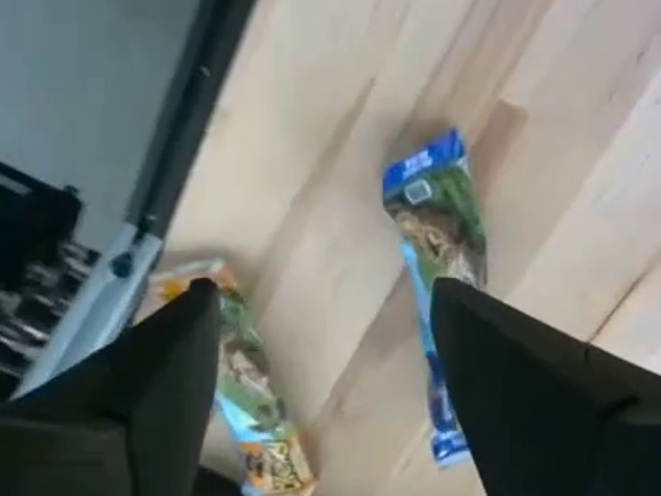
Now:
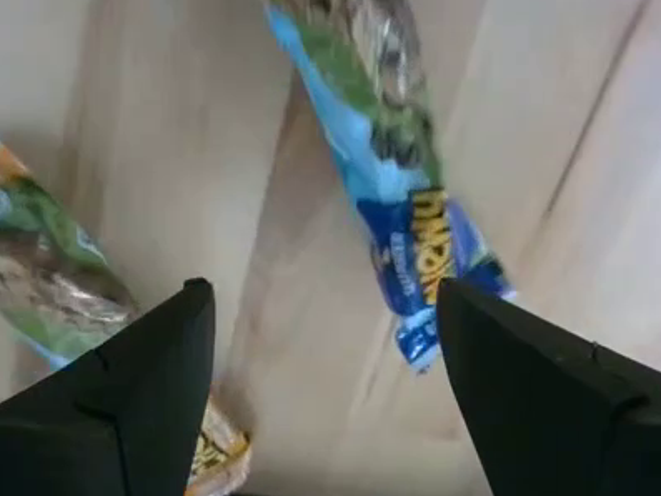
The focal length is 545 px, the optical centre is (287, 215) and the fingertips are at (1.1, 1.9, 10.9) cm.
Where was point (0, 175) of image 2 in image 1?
[221, 285]
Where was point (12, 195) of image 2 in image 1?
[226, 301]
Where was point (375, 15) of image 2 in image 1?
[463, 265]
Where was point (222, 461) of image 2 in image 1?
[296, 487]
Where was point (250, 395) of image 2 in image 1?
[323, 448]
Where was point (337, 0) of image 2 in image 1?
[443, 252]
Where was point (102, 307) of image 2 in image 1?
[254, 373]
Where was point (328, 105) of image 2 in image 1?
[422, 294]
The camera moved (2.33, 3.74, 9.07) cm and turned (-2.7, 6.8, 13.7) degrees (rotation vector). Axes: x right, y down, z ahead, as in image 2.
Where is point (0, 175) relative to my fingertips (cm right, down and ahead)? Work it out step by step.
In image 1: (221, 285)
Lens distortion: small
Without the rotation = (221, 285) rotated by (2.7, -6.8, -13.7) degrees = (171, 282)
Disparity in x = 171 - 0 = 171 px
Pixels from centre = 171 - 287 = -116 px
Depth = (focal length * move right - pixels from centre * move ahead) / disparity = (545 * 2.33 - (-116) * 9.07) / 171 = (1269.85 - (-1052.12)) / 171 = 2321.97 / 171 = 13.6 cm
Right of the camera = (x - centre x) * depth / focal length = (0 - 287) * 13.6 / 545 = -7.2 cm
Down from the camera = (y - centre y) * depth / focal length = (175 - 215) * 13.6 / 545 = -1.0 cm
Offset = (right, down, depth) - fingertips = (-7.2, -1.0, 13.6) - (1.1, 1.9, 10.9) = (-8.3, -2.9, 2.7) cm
Between the fingers? no
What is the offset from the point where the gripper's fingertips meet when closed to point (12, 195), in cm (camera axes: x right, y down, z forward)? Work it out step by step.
In image 1: (226, 301)
Lens distortion: small
Without the rotation = (226, 301) rotated by (2.7, -6.8, -13.7) degrees = (180, 296)
Disparity in x = 180 - 12 = 168 px
Pixels from centre = 180 - 287 = -107 px
Depth = (focal length * move right - pixels from centre * move ahead) / disparity = (545 * 2.33 - (-107) * 9.07) / 168 = (1269.85 - (-970.49)) / 168 = 2240.34 / 168 = 13.3 cm
Right of the camera = (x - centre x) * depth / focal length = (12 - 287) * 13.3 / 545 = -6.7 cm
Down from the camera = (y - centre y) * depth / focal length = (195 - 215) * 13.3 / 545 = -0.5 cm
Offset = (right, down, depth) - fingertips = (-6.7, -0.5, 13.3) - (1.1, 1.9, 10.9) = (-7.8, -2.4, 2.4) cm
Between the fingers? no
